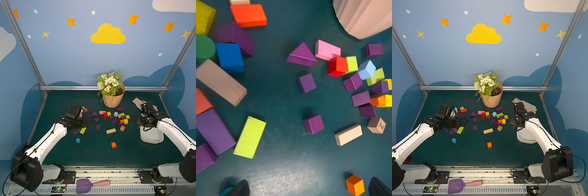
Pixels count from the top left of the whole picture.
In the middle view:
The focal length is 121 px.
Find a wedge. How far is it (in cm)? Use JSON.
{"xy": [301, 55], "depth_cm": 22.3}
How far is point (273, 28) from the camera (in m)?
0.229
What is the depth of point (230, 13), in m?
0.200
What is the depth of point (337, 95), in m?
0.294
